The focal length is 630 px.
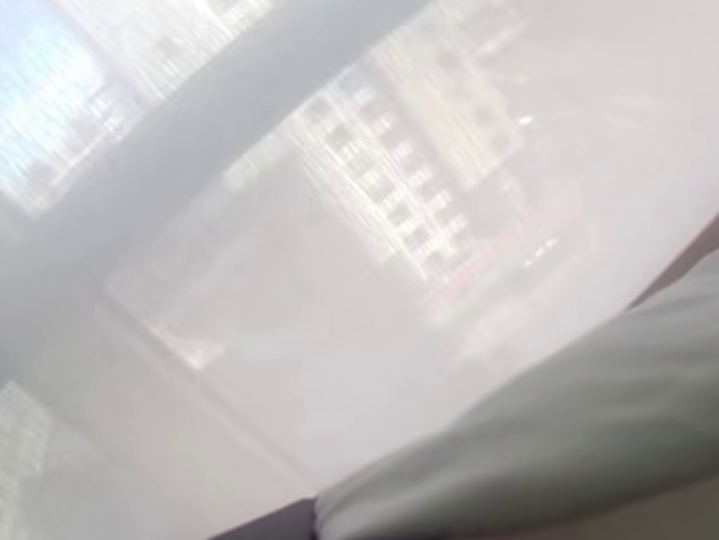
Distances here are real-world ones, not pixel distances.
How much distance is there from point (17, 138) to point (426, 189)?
0.25 m

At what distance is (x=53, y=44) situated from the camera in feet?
0.99

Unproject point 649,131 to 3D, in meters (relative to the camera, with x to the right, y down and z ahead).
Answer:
(0.203, -0.102, 0.401)

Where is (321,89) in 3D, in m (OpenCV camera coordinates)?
(-0.021, -0.107, 0.360)

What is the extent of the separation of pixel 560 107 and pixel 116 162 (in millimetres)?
289

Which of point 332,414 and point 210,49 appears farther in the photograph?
point 332,414

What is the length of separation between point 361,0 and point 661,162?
223mm

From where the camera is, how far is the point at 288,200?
1.229ft

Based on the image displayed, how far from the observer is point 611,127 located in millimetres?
414

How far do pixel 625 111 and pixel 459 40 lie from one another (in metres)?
0.13

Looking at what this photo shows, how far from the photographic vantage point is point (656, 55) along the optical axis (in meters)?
0.41

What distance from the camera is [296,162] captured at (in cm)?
36.9

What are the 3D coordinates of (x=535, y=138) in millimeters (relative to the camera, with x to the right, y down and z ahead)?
(120, -92, 412)

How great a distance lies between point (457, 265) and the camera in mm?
424

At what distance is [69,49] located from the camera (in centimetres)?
30.5

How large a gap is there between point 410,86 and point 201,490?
0.31 meters

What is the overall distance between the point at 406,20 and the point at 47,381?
316 mm

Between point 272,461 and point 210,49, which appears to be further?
point 272,461

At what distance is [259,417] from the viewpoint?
413 mm

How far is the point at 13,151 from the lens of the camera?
0.31 m
